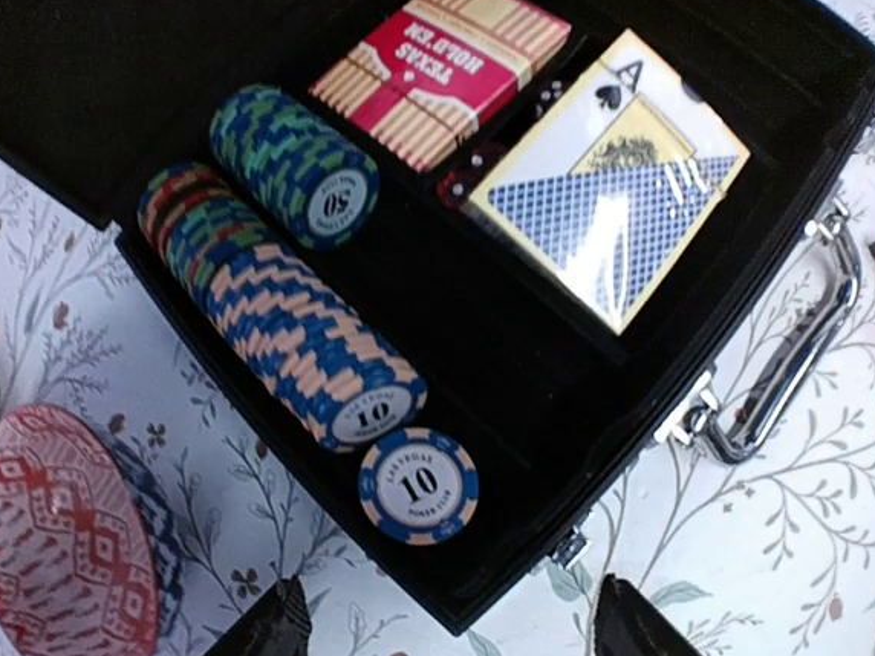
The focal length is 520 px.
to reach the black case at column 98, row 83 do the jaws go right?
nope
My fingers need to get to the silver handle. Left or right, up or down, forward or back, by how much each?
right 13.1 cm; up 1.4 cm; forward 8.6 cm
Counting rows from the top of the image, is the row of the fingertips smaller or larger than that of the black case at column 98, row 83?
larger
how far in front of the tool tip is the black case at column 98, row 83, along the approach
12.0 cm
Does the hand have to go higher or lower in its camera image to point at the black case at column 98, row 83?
up
